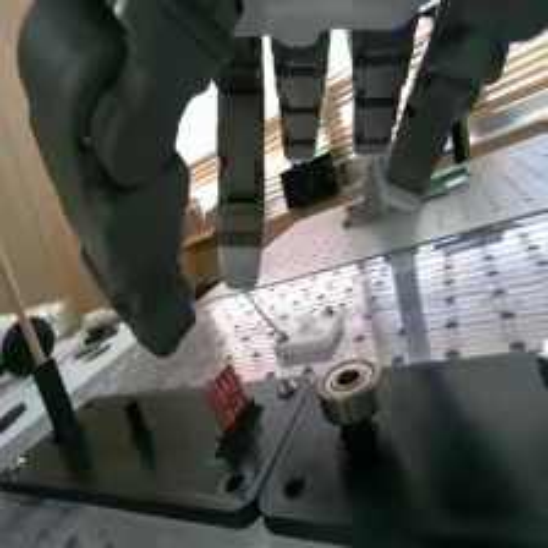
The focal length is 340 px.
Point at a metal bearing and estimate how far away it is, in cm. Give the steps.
Position in the image: (346, 390)
Edges: (319, 392), (375, 392)
Size in the image = 375 - 319 = 56 px
True size: about 2.0 cm
Distance from the camera = focal length * true size / size in the image = 340 * 2.0 / 56 = 12.1 cm
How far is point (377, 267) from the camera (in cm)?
29.9
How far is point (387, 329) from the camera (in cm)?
19.8
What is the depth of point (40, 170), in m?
2.43
